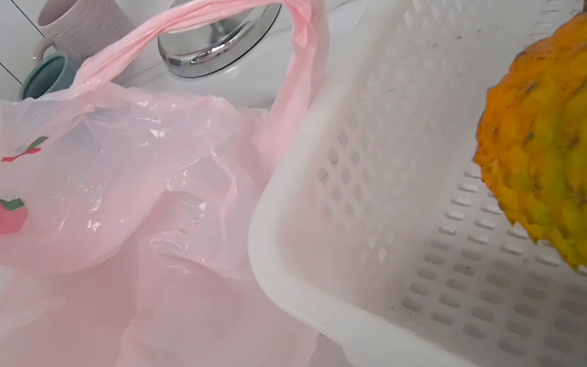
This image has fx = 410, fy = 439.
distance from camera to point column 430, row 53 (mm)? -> That's 259mm.
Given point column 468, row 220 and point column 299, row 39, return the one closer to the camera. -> Point column 299, row 39 is nearer the lens.
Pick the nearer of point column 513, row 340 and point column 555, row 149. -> Point column 555, row 149 is closer to the camera.
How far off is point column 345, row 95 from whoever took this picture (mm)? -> Point column 345, row 95 sits about 207mm away.
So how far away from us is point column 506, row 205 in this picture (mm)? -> I'd estimate 208mm.
